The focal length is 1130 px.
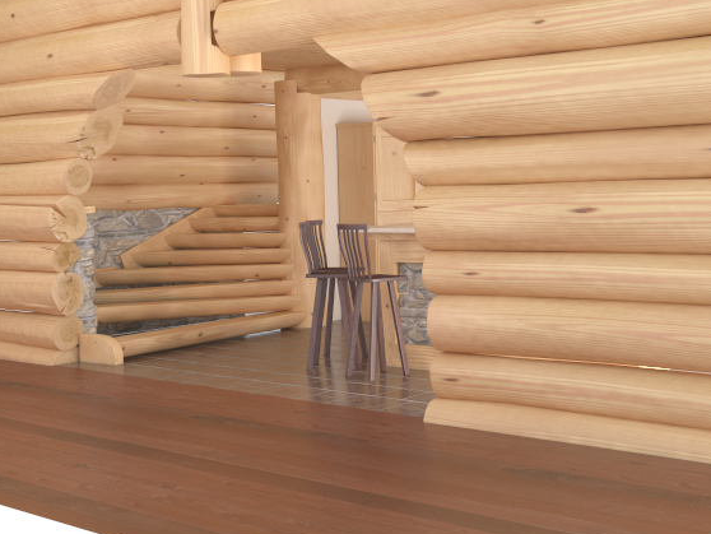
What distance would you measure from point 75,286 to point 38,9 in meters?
2.68

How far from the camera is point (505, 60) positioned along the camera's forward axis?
24.4 ft

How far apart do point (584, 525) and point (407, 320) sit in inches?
193

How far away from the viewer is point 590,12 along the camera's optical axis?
22.9 ft

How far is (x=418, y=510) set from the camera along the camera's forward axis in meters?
5.77

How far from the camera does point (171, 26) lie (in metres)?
9.45

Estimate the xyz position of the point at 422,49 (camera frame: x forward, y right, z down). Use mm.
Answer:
(7828, 468, -1523)

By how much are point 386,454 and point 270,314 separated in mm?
6191

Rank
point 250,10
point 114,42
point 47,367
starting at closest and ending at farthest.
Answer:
point 250,10 → point 114,42 → point 47,367

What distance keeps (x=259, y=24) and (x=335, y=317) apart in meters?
5.76

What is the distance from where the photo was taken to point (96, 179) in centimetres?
1260

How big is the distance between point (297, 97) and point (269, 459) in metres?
6.96

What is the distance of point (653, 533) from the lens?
5.32m

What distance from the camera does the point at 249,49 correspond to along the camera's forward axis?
9048mm

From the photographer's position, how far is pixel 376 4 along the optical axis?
8.01m

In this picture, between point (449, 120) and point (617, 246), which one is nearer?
point (617, 246)

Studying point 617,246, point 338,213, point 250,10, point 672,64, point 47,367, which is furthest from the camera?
point 338,213

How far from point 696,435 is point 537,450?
94cm

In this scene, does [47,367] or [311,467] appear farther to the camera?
[47,367]

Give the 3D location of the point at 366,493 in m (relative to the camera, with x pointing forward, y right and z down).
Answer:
(6.10, 0.06, 1.20)

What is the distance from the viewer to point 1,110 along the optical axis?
11319mm

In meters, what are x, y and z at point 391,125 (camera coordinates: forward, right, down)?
(7.97, 0.26, -1.00)

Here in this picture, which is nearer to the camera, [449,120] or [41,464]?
[41,464]
